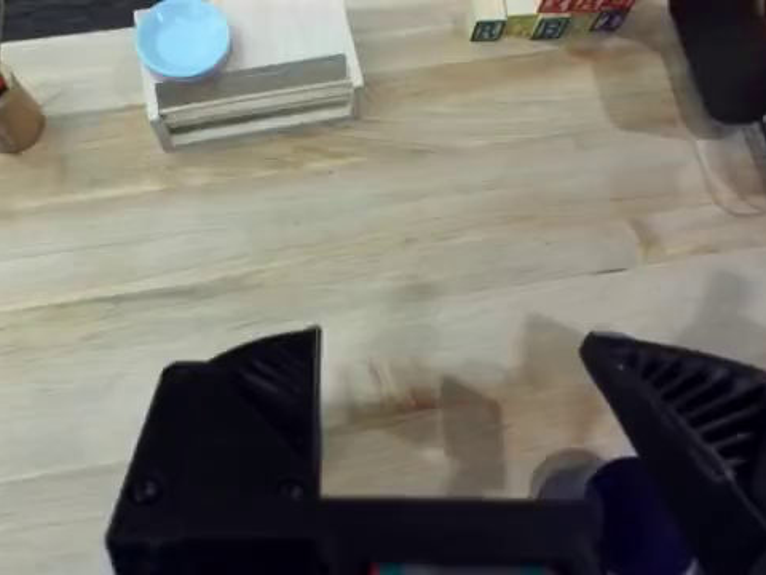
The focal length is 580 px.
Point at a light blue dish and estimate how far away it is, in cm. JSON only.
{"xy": [181, 42], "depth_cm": 49.0}
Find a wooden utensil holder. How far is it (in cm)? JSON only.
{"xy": [7, 122], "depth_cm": 49.6}
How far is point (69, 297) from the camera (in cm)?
49.6
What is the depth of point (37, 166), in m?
0.529
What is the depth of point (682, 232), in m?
0.521
